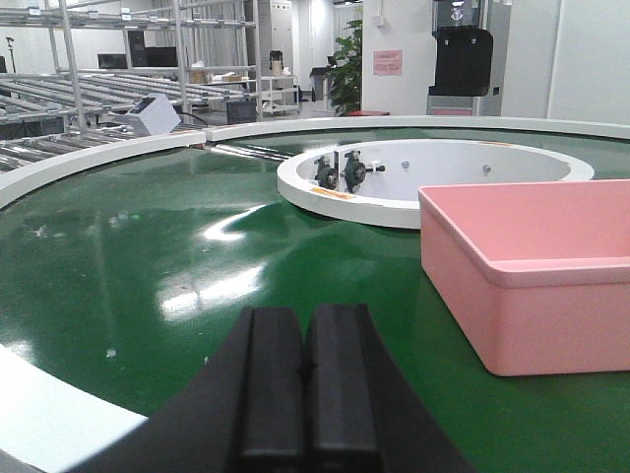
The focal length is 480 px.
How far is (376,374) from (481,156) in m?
1.167

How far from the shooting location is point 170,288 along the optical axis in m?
0.545

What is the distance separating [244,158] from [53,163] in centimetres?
42.0

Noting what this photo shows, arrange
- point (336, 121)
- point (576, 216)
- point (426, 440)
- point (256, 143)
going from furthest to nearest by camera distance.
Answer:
point (336, 121) > point (256, 143) > point (576, 216) > point (426, 440)

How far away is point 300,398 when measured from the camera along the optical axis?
0.088 m

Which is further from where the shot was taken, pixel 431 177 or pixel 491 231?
pixel 431 177

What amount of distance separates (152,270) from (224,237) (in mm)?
127

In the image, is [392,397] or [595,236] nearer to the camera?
[392,397]

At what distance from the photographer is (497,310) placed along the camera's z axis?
1.209 feet

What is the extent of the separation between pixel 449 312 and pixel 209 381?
0.435m

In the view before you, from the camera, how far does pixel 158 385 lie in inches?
15.19

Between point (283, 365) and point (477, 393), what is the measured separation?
0.325 m

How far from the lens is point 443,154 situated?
1205 millimetres

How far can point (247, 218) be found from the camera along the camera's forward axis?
76.9 cm

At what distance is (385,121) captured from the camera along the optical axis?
5.518 feet

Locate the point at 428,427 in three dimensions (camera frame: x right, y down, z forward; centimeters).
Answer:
(2.0, 3.3, 7.8)

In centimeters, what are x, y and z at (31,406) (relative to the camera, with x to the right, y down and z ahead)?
(-17.3, 12.1, 31.1)

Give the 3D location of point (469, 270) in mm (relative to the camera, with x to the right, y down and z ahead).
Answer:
(140, 47, 417)

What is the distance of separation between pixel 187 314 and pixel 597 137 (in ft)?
4.692

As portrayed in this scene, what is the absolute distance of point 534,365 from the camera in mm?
379

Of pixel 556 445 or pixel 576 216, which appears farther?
pixel 576 216

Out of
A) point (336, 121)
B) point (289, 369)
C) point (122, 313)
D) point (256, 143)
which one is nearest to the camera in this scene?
point (289, 369)

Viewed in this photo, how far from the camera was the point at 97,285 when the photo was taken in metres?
0.553
